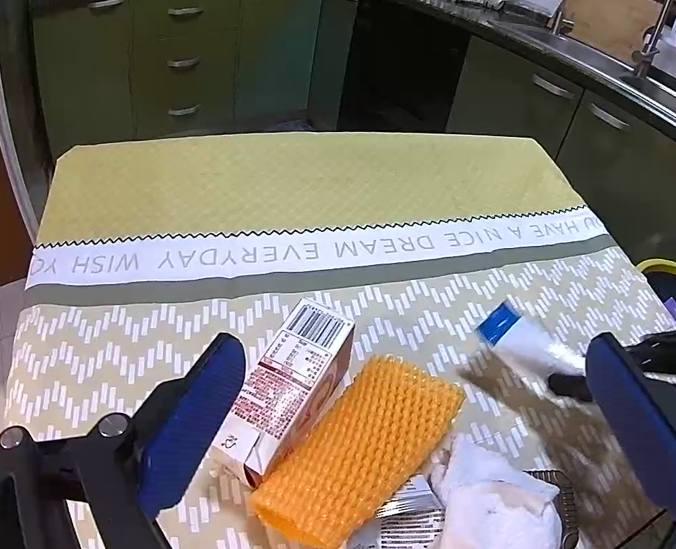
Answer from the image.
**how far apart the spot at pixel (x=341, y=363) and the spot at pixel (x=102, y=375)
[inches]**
It's about 6.7 in.

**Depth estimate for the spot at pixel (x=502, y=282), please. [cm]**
The camera is 36.1 cm from the spot at pixel (x=502, y=282).

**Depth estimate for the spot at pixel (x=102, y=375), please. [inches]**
It's 10.1 in away.

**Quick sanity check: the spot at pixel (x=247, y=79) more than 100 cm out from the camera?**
yep

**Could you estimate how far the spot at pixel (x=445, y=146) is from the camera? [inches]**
The depth is 19.4 in.

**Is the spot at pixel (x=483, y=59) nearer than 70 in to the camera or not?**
yep

